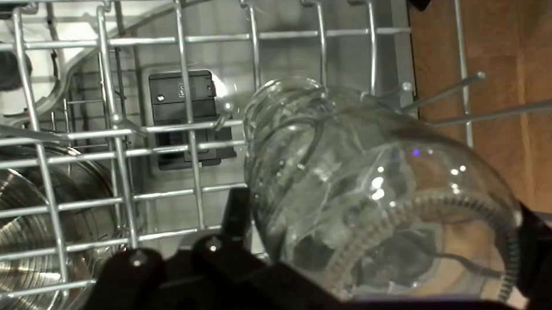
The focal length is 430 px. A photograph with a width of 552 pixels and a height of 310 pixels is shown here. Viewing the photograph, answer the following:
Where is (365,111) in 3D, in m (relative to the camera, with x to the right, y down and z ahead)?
(0.033, -0.016, 0.157)

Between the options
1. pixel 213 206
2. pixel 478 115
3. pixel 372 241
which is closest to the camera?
pixel 372 241

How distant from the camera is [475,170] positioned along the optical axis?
128 mm

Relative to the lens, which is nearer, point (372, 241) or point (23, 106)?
point (372, 241)

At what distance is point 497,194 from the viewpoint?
0.126m

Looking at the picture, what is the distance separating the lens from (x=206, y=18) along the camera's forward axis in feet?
2.178

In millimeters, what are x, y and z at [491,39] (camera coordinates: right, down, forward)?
(480, -257, 945)

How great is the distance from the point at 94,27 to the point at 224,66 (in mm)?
390

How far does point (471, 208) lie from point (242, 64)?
0.581 metres

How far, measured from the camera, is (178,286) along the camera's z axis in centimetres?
11.1

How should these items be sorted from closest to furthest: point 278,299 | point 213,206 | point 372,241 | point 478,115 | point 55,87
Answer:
1. point 278,299
2. point 372,241
3. point 478,115
4. point 55,87
5. point 213,206

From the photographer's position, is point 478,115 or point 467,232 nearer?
point 467,232

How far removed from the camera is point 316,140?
5.83 inches

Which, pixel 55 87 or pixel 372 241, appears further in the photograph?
pixel 55 87

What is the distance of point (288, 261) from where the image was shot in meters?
0.129

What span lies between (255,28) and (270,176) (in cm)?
12.3

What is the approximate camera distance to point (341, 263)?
0.395 ft

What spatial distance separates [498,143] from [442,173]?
0.936 meters

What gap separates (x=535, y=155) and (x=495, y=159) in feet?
0.335

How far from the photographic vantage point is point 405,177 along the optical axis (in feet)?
0.403

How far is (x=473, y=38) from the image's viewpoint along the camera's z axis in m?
0.939

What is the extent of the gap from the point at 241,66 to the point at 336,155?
1.818ft

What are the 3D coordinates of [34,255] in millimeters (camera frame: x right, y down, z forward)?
(-144, 60, 258)
